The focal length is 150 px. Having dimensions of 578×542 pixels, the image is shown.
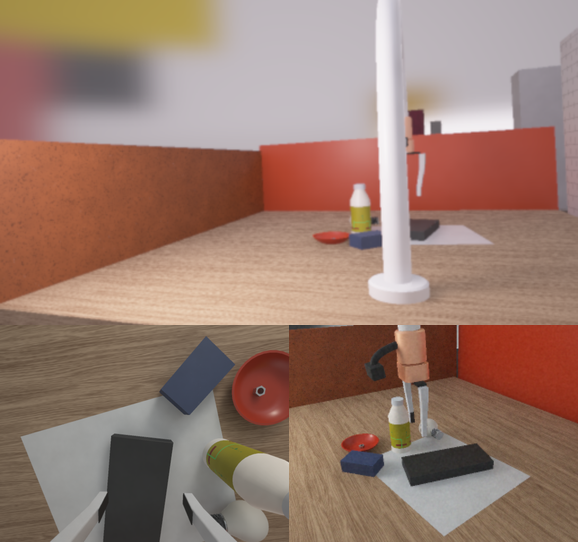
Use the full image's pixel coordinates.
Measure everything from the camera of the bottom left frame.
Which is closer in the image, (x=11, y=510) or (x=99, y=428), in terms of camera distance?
(x=99, y=428)

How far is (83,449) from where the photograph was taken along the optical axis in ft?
0.785

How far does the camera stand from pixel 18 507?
25.6 centimetres

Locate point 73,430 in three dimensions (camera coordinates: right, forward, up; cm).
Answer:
(-11.2, 23.5, 0.5)

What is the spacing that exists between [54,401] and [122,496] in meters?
0.180

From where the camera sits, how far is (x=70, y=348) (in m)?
0.217

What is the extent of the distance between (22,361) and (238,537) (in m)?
0.406

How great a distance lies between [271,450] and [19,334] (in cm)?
42.1

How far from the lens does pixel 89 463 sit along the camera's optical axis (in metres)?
0.242

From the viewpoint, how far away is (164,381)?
22.2 centimetres

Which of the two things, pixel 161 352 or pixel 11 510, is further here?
pixel 11 510

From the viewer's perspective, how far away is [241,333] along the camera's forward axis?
0.211 meters

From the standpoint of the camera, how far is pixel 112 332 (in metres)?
0.213

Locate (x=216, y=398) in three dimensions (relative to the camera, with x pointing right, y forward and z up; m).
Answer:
(0.109, 0.224, 0.053)

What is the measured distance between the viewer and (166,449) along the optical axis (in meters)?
0.213

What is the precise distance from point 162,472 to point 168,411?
0.303 ft
